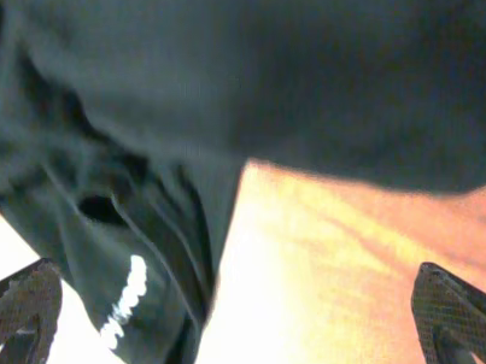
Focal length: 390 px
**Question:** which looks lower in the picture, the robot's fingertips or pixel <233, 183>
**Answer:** The robot's fingertips are lower in the picture.

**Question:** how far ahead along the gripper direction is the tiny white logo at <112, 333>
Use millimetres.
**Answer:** The forward distance from the fingertips along the tool axis to the tiny white logo at <112, 333> is 87 mm.

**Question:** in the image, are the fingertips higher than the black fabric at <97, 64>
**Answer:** No.

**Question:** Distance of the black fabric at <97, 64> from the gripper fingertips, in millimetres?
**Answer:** Distance from the claw tips to the black fabric at <97, 64> is estimated at 167 mm.

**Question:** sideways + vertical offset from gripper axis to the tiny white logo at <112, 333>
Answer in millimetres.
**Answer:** To line the gripper up with the tiny white logo at <112, 333> in its own frame, it should move 71 mm to the left and 118 mm down.

